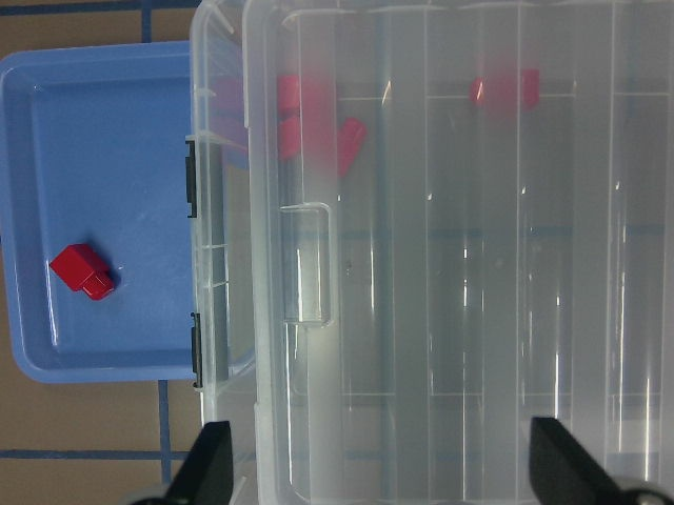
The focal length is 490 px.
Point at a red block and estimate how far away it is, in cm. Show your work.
Pixel: (82, 269)
Opposite edges: (63, 250), (108, 294)
Span in the image = sqrt((108 - 63)**2 + (294 - 250)**2) = 63 px
True span ~ 6.0 cm
Distance from the camera = focal length * true span / span in the image = 490 * 6.0 / 63 = 46.7 cm
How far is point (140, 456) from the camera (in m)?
0.52
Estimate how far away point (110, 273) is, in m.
0.51
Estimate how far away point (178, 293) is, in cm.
50.7
